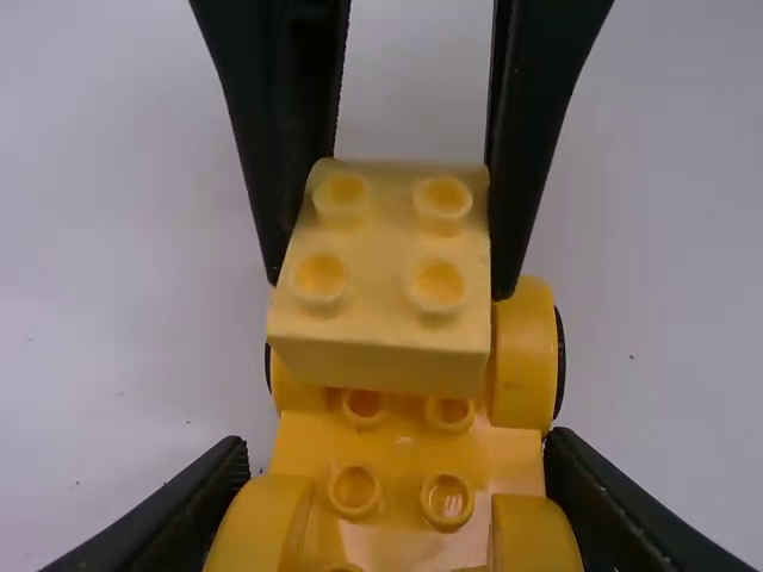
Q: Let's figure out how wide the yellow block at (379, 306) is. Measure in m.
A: 0.031 meters
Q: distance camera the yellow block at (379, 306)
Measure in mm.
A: 68 millimeters
